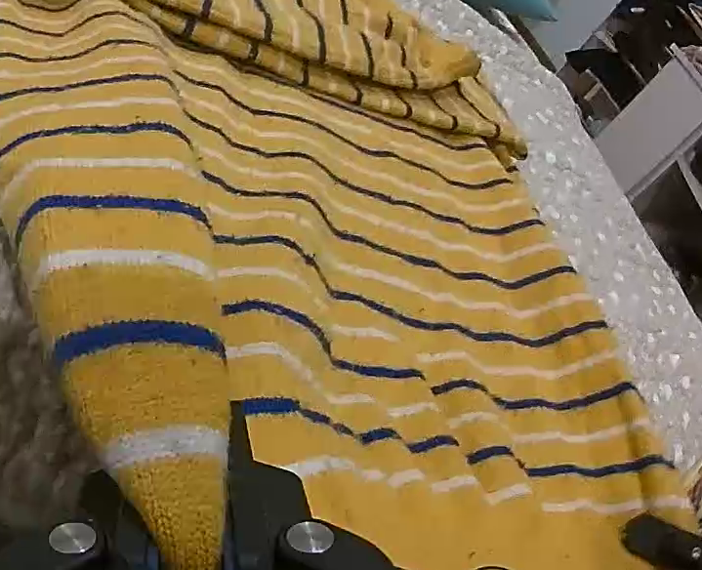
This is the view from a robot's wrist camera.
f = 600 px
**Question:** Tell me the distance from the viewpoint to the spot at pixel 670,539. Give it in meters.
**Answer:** 0.24 meters

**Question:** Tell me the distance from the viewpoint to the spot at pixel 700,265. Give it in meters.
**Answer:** 1.83 meters

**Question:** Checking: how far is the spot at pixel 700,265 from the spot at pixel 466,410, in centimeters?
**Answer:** 195 centimeters

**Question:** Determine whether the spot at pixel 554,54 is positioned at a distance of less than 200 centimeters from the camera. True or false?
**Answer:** false

